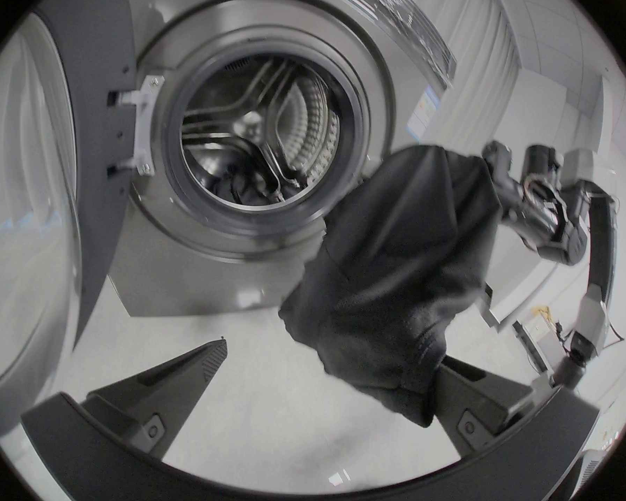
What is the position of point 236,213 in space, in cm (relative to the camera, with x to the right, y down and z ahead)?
(-15.3, -7.4, 34.5)

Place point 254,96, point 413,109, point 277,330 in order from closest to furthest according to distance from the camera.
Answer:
point 413,109, point 254,96, point 277,330

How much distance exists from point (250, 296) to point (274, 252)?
0.16m

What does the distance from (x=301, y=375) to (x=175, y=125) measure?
1.953 feet

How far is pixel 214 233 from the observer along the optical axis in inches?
11.84

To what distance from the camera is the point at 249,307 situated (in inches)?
19.88

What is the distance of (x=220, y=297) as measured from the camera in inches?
16.35

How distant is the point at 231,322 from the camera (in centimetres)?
47.7

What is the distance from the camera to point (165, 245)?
26.0 centimetres

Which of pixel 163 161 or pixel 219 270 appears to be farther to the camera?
pixel 219 270

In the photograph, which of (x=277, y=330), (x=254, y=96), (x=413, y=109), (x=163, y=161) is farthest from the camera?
(x=277, y=330)

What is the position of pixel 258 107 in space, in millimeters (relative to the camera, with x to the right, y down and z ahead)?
(-144, -382, 394)

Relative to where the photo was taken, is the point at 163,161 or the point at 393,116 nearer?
the point at 163,161

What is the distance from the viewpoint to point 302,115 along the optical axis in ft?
1.60

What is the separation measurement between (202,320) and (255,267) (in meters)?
0.24

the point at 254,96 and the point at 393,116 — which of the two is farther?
the point at 254,96

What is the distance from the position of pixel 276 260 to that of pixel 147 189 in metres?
0.29

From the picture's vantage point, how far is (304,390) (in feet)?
1.35

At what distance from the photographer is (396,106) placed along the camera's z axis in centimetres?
26.2

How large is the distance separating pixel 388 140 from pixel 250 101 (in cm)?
36.3

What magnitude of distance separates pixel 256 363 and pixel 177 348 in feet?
0.68

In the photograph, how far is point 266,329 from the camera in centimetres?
51.1

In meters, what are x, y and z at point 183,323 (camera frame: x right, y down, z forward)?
(-0.349, 0.198, 0.403)
